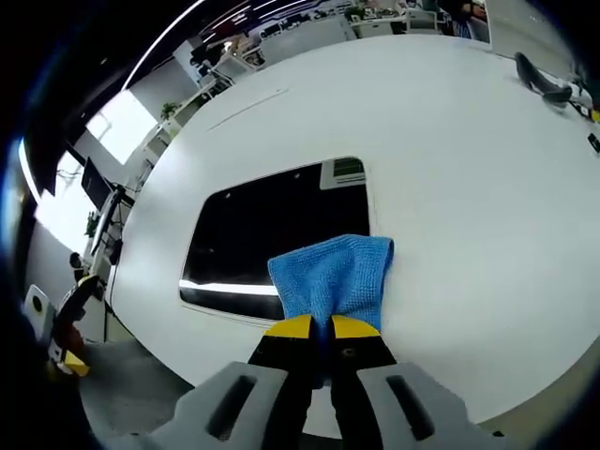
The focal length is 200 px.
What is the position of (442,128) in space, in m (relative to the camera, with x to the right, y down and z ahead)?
(0.158, -0.120, 0.178)

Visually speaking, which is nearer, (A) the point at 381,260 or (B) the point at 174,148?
(A) the point at 381,260

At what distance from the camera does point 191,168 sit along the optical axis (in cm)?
37.4

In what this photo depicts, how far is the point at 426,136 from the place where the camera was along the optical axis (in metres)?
0.182

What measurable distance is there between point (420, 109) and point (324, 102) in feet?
0.523

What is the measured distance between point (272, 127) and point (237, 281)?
0.258 meters

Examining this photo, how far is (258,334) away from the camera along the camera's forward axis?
0.493 feet

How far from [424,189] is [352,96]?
0.223m

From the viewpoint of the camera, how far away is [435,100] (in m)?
0.205

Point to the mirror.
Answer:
[272,230]

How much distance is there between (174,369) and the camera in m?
0.157

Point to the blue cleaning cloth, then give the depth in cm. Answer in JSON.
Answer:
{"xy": [334, 274], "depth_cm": 11.3}

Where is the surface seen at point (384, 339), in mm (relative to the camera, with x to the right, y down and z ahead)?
(51, 79, 117)

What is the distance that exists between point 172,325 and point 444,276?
305 mm

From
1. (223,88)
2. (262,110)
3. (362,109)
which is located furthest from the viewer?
(223,88)

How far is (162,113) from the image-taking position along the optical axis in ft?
10.303

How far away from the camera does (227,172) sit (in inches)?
11.30

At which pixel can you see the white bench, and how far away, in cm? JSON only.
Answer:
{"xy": [469, 187], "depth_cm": 13.9}

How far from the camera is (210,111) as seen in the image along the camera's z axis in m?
0.632

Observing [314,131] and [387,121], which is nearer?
[387,121]
